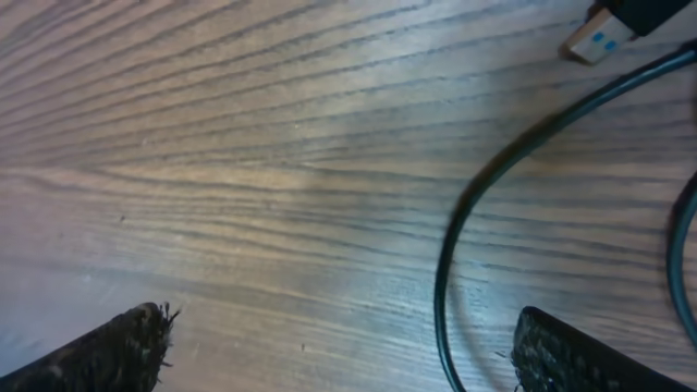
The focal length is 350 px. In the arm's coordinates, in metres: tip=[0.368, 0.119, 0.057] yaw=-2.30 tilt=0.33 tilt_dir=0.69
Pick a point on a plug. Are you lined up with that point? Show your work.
Plug: at (594, 40)
Where the gripper would land: (395, 222)
Error right in the image ≈ 0.056 m
Error up in the image ≈ 0.070 m
Image right, in the arm's axes = (cos(yaw), sin(yaw)) = (cos(-2.30), sin(-2.30)) = (-0.666, -0.746)
Image up, in the arm's axes = (-sin(yaw), cos(yaw)) = (0.746, -0.666)
Move = error right * image right + error up * image up = 0.056 * (-0.666, -0.746) + 0.070 * (0.746, -0.666) = (0.015, -0.088) m
New position = tip + move = (0.368, 0.119) + (0.015, -0.088) = (0.383, 0.031) m
Length of the move = sqrt(0.015^2 + (-0.088)^2) = 0.089 m
Lined up (within 0.02 m)? 0.089 >= 0.02, so no
